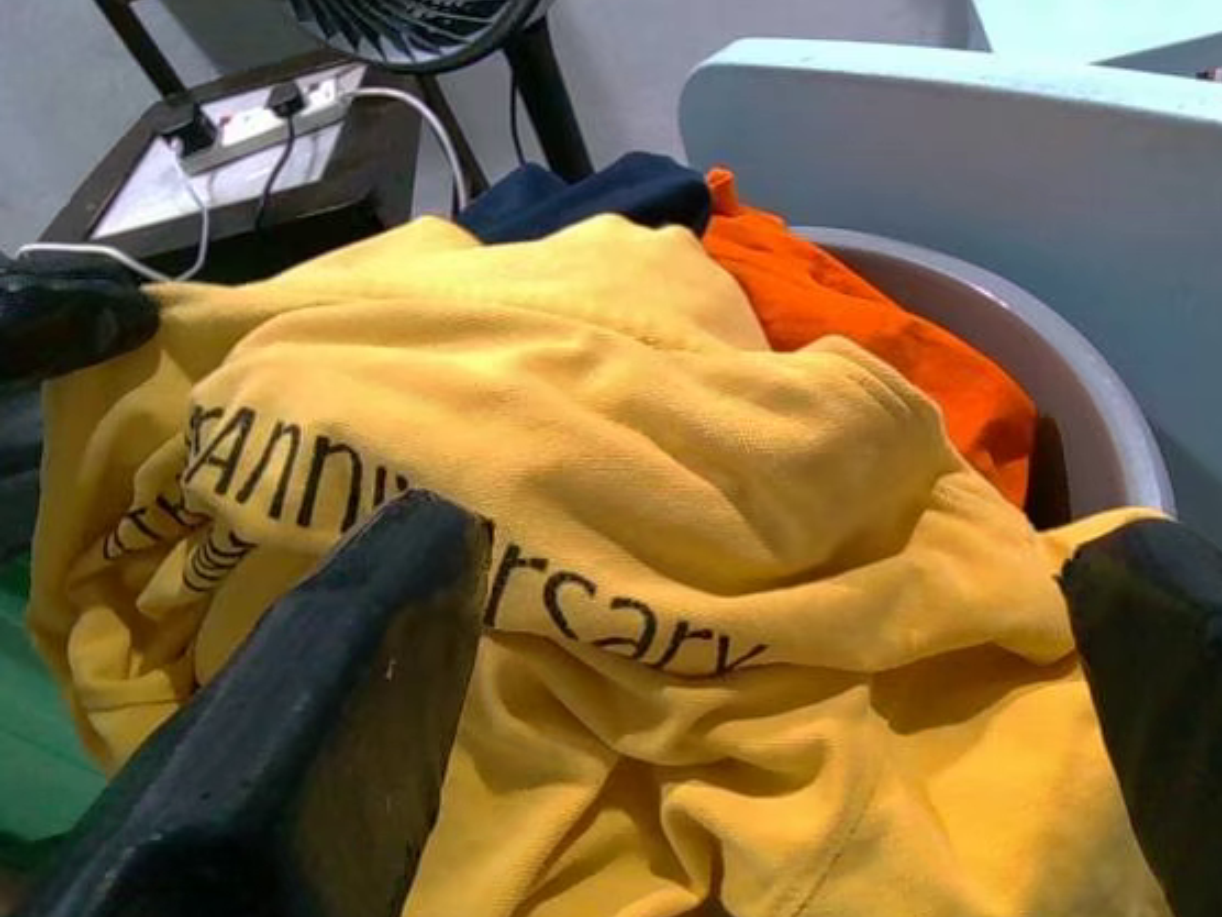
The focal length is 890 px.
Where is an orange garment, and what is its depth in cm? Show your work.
Position in the image: (803, 293)
Edges: (708, 228), (1028, 460)
Apparent size = √((1028 − 708)² + (460 − 228)²) = 395 px
Physical size ≈ 15.2 cm
Distance = focal length × physical size / apparent size = 890 × 15.2 / 395 = 34.2 cm
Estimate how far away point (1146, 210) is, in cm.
32.0
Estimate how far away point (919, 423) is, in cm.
24.0
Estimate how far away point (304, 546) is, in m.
0.218
